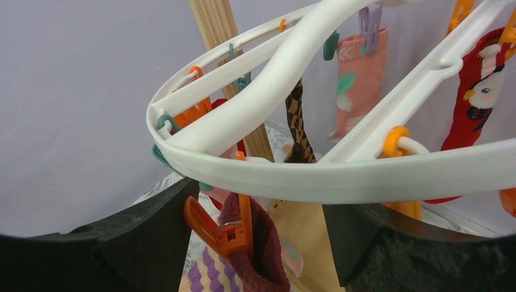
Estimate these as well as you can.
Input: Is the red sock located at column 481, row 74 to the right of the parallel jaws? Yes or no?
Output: yes
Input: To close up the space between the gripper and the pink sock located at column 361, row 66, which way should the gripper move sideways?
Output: right
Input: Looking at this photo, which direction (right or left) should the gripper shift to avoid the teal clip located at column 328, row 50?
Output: left
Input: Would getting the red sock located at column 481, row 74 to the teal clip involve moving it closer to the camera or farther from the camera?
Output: farther
